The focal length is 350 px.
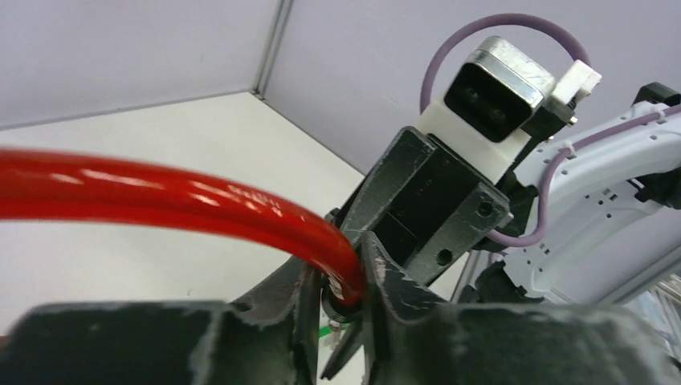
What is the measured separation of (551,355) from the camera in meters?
0.03

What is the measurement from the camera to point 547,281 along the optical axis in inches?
18.92

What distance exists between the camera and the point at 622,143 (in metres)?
0.34

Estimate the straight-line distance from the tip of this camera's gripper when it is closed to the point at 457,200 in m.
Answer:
0.08

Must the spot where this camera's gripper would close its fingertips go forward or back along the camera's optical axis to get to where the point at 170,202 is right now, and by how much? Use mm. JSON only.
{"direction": "back", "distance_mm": 86}

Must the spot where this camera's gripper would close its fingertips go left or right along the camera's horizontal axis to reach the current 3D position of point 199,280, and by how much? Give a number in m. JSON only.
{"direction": "left", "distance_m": 0.197}

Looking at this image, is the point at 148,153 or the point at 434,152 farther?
the point at 148,153

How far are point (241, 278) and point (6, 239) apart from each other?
0.902 feet

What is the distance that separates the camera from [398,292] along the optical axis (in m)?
0.08

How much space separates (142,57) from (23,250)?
0.42 meters

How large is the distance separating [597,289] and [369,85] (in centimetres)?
70.5

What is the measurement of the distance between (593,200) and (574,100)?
337 mm

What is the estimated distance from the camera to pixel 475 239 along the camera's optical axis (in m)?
0.18

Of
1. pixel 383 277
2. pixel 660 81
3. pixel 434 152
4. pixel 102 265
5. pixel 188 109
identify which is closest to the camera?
pixel 383 277

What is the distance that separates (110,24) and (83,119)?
16.9 cm

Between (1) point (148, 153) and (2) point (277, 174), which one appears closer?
(1) point (148, 153)

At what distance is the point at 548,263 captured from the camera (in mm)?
475

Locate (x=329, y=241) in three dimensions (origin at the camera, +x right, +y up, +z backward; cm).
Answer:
(-0.4, -1.3, -9.2)

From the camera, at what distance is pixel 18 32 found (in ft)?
1.62

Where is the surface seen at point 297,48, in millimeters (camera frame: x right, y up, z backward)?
(-128, 383, -910)

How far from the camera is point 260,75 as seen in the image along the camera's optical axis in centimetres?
98.2

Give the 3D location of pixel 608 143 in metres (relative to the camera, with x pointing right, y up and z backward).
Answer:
(0.259, 0.050, -0.339)

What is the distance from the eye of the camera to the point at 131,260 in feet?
1.48

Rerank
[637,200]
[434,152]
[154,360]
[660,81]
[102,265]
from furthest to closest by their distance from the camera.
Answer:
[660,81], [102,265], [637,200], [434,152], [154,360]

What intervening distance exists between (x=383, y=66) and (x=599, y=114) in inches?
17.78

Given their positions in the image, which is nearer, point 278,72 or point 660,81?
point 660,81

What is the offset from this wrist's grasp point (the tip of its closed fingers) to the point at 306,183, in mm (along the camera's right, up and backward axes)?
(-82, 41, -586)
